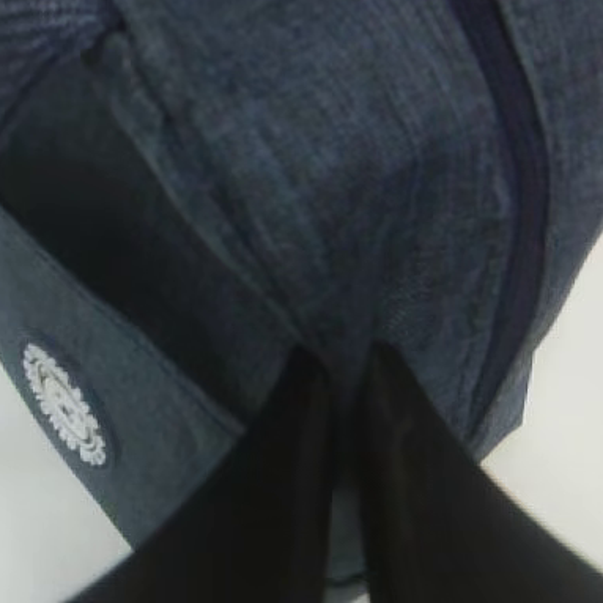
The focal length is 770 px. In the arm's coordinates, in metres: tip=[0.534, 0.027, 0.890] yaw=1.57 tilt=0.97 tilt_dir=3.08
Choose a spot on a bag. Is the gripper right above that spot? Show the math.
Bag: at (229, 107)
Going straight down, the gripper lands at: (292, 573)
Offset right in the picture ~ -0.020 m
Offset up in the picture ~ 0.026 m
Picture right, in the arm's axes = (cos(yaw), sin(yaw)) = (cos(1.57), sin(1.57)) = (0.001, 1.000)
Picture up, in the arm's axes = (-sin(yaw), cos(yaw)) = (-1.000, 0.001)
Move = offset right * picture right + offset up * picture up = -0.020 * (0.001, 1.000) + 0.026 * (-1.000, 0.001) = (-0.026, -0.020) m
New position = tip + move = (0.534, 0.027) + (-0.026, -0.020) = (0.508, 0.007) m
Length of the move = sqrt((-0.026)**2 + (-0.020)**2) = 0.033 m
Lined up (within 0.02 m)? 0.033 >= 0.02, so no
